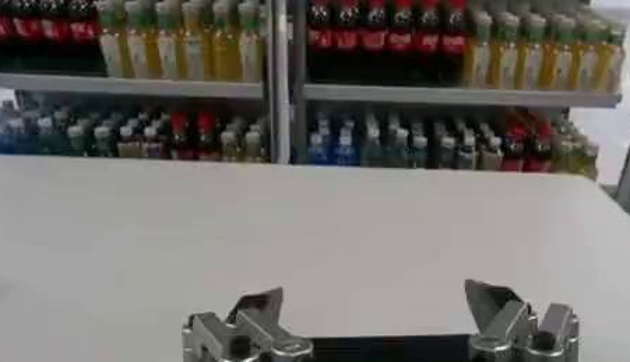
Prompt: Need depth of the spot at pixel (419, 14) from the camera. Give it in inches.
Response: 48.0 inches from the camera.

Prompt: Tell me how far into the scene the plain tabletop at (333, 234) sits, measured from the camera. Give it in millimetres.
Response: It's about 461 millimetres away.

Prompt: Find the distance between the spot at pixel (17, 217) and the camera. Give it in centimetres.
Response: 49.6 centimetres.

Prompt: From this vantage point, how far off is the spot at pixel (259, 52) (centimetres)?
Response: Estimated at 126.9 centimetres.

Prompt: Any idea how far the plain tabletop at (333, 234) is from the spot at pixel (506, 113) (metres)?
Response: Looks like 1.167 metres.

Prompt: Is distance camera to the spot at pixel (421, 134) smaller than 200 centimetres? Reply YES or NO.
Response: YES

